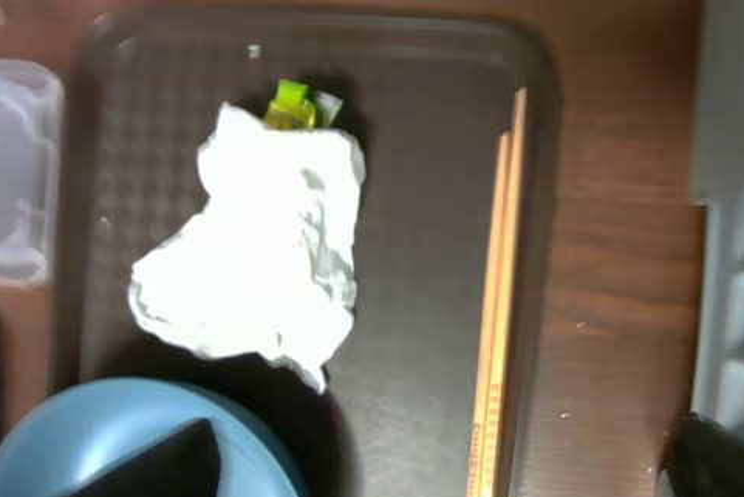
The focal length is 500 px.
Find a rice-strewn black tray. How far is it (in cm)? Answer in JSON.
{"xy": [426, 75], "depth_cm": 29.6}
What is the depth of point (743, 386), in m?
0.220
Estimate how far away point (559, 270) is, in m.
0.292
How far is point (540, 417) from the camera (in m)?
0.295
